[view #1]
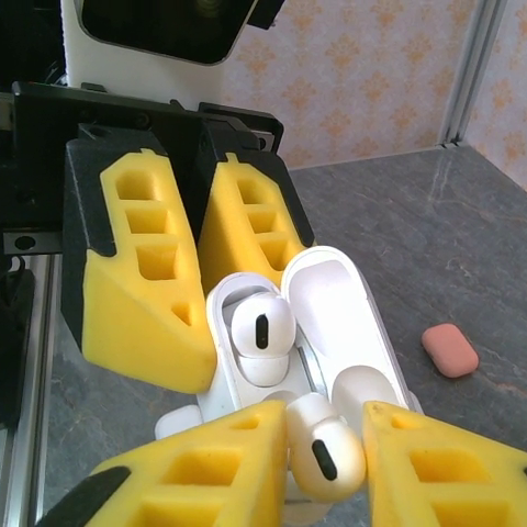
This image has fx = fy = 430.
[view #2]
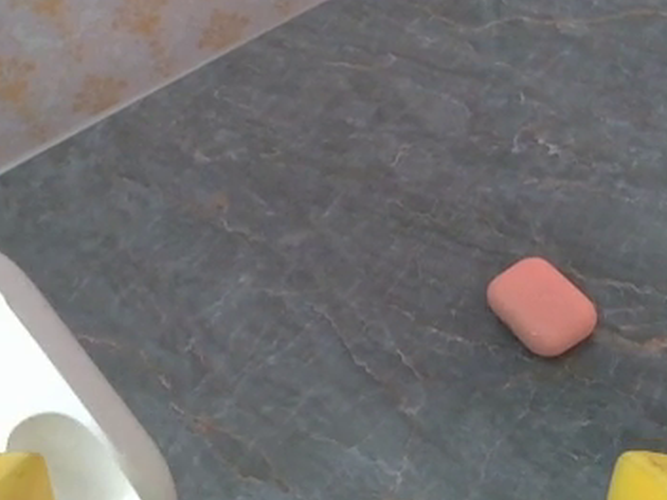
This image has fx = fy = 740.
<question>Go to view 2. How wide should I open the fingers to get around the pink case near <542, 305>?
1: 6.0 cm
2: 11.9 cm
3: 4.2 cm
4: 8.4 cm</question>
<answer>1: 6.0 cm</answer>
